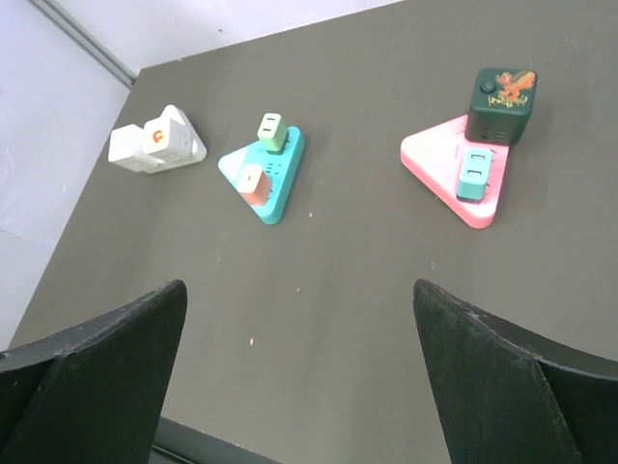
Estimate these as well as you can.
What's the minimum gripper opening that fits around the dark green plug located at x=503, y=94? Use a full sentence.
To fit around the dark green plug located at x=503, y=94, the fingers should spread 5.6cm.

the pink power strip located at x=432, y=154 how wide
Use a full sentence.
The breadth of the pink power strip located at x=432, y=154 is about 7.4cm.

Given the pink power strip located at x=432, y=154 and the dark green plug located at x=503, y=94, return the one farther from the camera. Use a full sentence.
From the camera's viewpoint, the farther of the pink power strip located at x=432, y=154 and the dark green plug located at x=503, y=94 is the pink power strip.

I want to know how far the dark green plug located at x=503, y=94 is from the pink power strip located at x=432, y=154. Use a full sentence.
The direct distance between the dark green plug located at x=503, y=94 and the pink power strip located at x=432, y=154 works out to 9.3cm.

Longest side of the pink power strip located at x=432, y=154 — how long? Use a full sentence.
Tip to tip, the pink power strip located at x=432, y=154 measures about 11.3cm.

